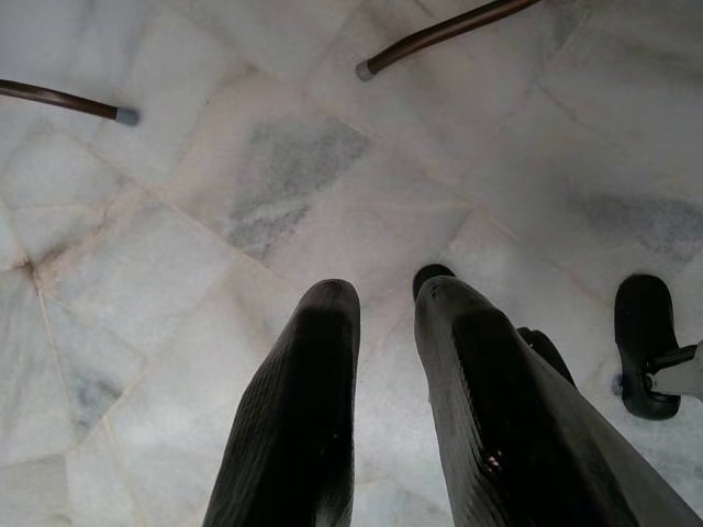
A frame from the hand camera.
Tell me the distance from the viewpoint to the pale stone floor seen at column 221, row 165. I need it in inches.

Approx. 28.0 inches

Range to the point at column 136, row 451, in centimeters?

Approx. 73.0 centimeters

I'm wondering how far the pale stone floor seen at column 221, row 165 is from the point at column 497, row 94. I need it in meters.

Approx. 0.438 meters

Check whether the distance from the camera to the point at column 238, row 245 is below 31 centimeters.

No

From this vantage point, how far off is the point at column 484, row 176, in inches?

Approx. 26.1 inches

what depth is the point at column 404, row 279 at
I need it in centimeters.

Approx. 67.5 centimeters

